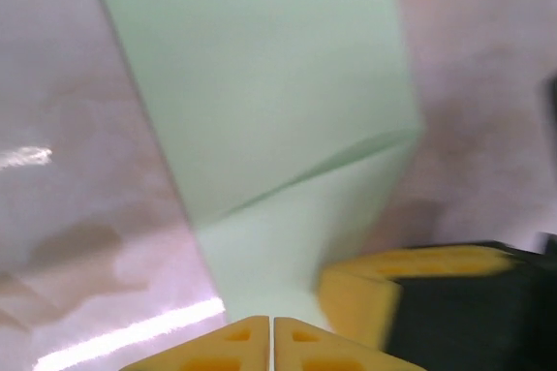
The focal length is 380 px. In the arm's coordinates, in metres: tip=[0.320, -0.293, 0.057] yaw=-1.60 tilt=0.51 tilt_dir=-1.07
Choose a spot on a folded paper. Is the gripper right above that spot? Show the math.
Folded paper: pixel (266, 86)
Spot straight below the gripper: (218, 272)
Offset right in the image ~ 0.017 m
Offset up in the image ~ 0.063 m
Image right, in the arm's axes = (cos(yaw), sin(yaw)) = (cos(-1.60), sin(-1.60)) = (-0.029, -1.000)
Image up, in the arm's axes = (-sin(yaw), cos(yaw)) = (1.000, -0.029)
Move = offset right * image right + offset up * image up = 0.017 * (-0.029, -1.000) + 0.063 * (1.000, -0.029) = (0.063, -0.019) m
New position = tip + move = (0.320, -0.293) + (0.063, -0.019) = (0.383, -0.312) m
Length of the move = sqrt(0.063**2 + (-0.019)**2) = 0.066 m
Lined up (within 0.02 m)? 0.066 >= 0.02, so no
